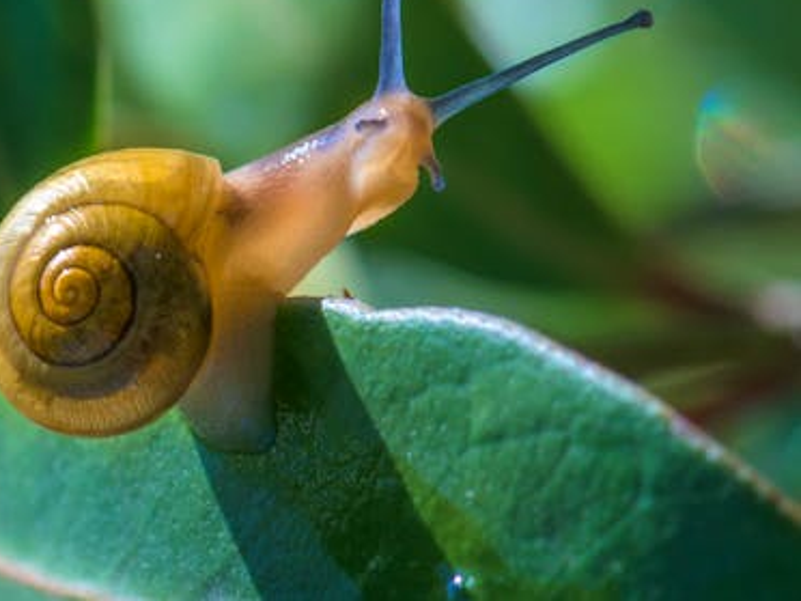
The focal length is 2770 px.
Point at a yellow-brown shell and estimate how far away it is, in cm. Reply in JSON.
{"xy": [100, 291], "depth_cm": 11.9}
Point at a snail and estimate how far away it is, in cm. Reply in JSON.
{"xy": [201, 253], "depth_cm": 12.4}
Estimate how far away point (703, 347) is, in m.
0.157
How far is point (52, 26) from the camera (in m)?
0.131
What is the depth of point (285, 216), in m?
0.127
